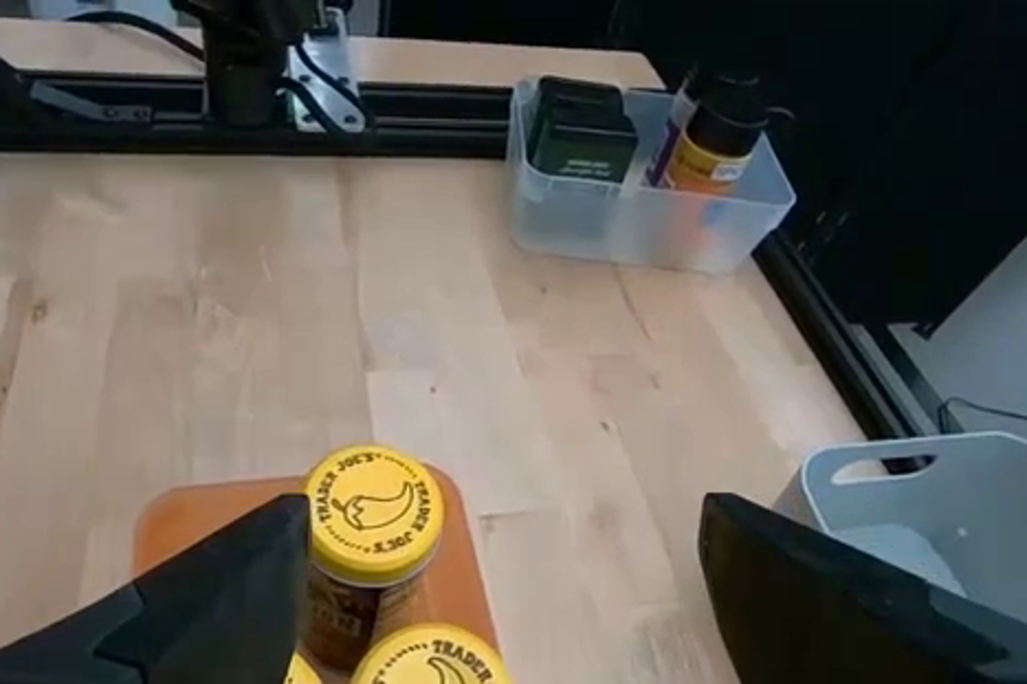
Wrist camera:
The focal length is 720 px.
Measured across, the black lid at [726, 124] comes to 0.042 meters.
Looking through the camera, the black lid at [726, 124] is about 0.431 meters away.
